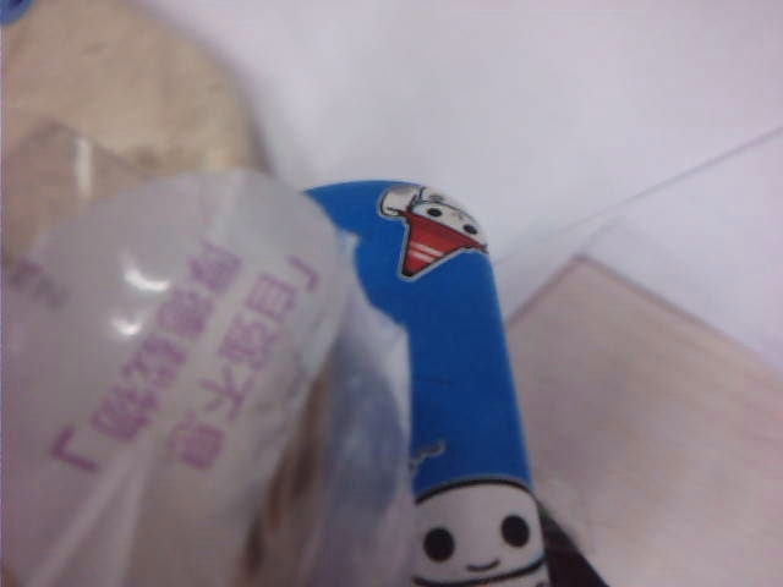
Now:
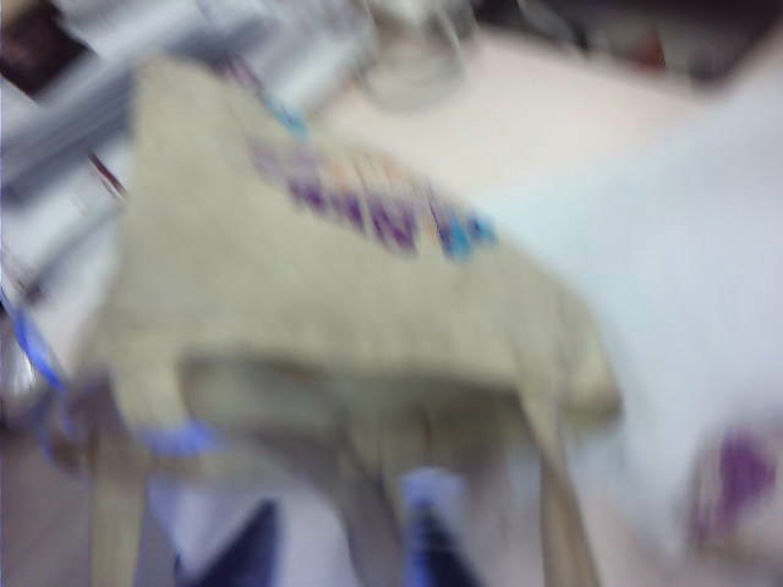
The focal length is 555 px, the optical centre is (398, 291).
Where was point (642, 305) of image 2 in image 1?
[322, 65]
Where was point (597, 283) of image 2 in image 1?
[268, 44]
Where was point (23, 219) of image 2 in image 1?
out of view
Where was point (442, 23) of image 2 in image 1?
out of view
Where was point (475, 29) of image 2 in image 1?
out of view
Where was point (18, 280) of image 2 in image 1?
out of view
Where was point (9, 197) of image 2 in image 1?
out of view
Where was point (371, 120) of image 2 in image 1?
out of view
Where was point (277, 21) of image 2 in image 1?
out of view
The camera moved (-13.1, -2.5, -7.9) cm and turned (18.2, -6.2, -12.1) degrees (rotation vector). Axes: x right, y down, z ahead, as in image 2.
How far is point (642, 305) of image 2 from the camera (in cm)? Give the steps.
Match in image 1: (322, 65)
Lens distortion: small
With the camera's turn undone = (322, 65) rotated by (-18.2, 6.2, 12.1) degrees = (413, 248)
Shift in x = 413 − 642 = -229 px
Pixels from centre = 413 − 398 = 15 px
Depth = (focal length × move right − pixels from centre × move ahead) ÷ shift = (555 × (-13.1) − 15 × (-7.9)) ÷ (-229) = (-7270.5 − (-118.5)) ÷ (-229) = -7152 ÷ (-229) = 31.2 cm
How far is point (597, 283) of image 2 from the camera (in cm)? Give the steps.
Match in image 1: (268, 44)
Lens distortion: small
With the camera's turn undone = (268, 44) rotated by (-18.2, 6.2, 12.1) degrees = (370, 223)
Shift in x = 370 − 597 = -227 px
Pixels from centre = 370 − 398 = -28 px
Depth = (focal length × move right − pixels from centre × move ahead) ÷ shift = (555 × (-13.1) − (-28) × (-7.9)) ÷ (-227) = (-7270.5 − 221.2) ÷ (-227) = -7491.7 ÷ (-227) = 33.0 cm
